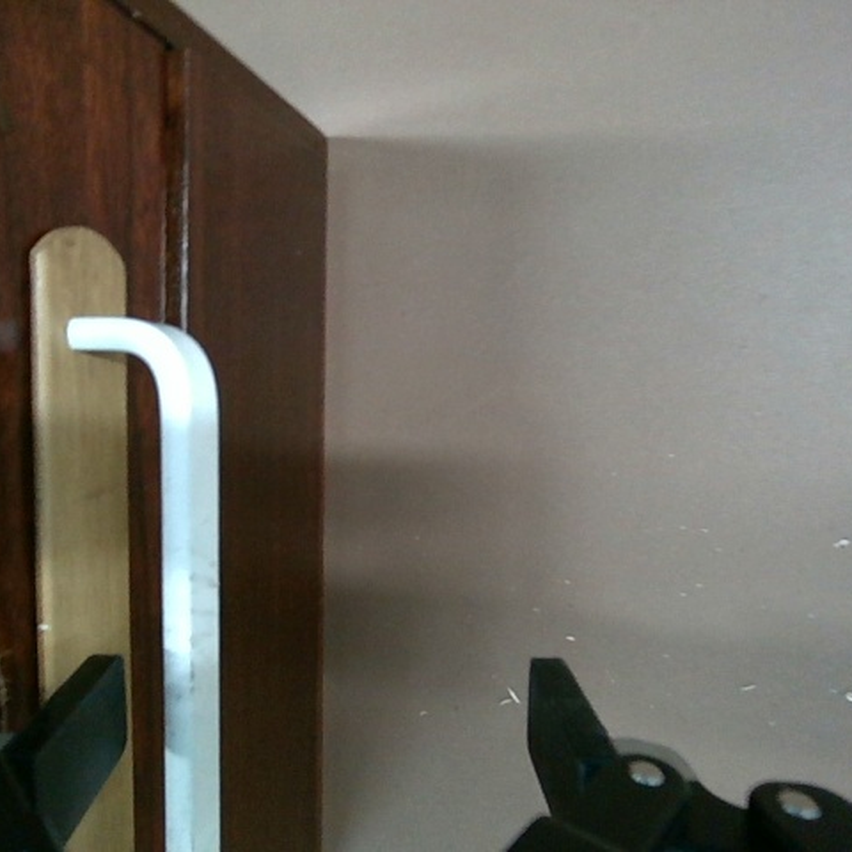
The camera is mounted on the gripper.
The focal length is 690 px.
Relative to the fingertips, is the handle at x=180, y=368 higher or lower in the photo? In the photo, the handle at x=180, y=368 appears higher than the fingertips.
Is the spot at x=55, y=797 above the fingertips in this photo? No.
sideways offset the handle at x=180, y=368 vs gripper 2.9cm to the left, approximately.
